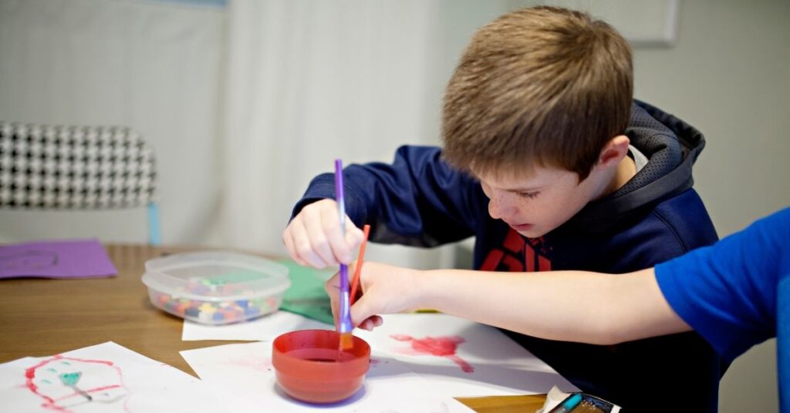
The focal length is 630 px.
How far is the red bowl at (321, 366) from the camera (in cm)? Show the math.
Endpoints: (271, 363), (370, 363)
Physical span ~ 9.4 cm
Apparent span = 370 - 271 = 99 px
Distance = focal length * physical span / apparent span = 630 * 9.4 / 99 = 59.8 cm
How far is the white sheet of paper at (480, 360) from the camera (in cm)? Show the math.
Endpoints: (355, 330), (577, 389)
Physical span ~ 28.3 cm
Apparent span = sqrt((577 - 355)**2 + (389 - 330)**2) = 230 px
Distance = focal length * physical span / apparent span = 630 * 28.3 / 230 = 77.5 cm
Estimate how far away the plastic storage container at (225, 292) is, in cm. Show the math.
Endpoints: (141, 280), (290, 280)
Physical span ~ 19.9 cm
Apparent span = 290 - 141 = 149 px
Distance = focal length * physical span / apparent span = 630 * 19.9 / 149 = 84.1 cm
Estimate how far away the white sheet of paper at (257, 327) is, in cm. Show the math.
Endpoints: (181, 339), (328, 324)
Physical span ~ 19.1 cm
Apparent span = sqrt((328 - 181)**2 + (339 - 324)**2) = 148 px
Distance = focal length * physical span / apparent span = 630 * 19.1 / 148 = 81.3 cm
